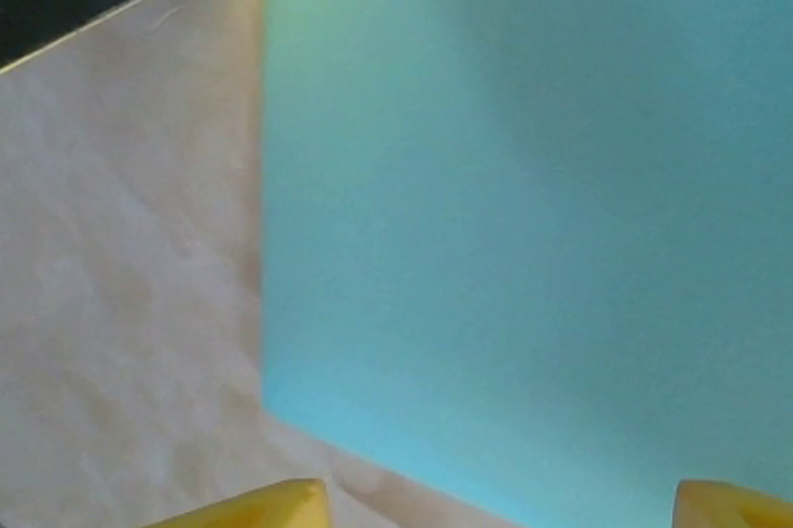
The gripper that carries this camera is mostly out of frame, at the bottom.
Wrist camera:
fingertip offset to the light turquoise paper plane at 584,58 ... right: 1.1 cm, up: 4.8 cm, forward: 3.2 cm
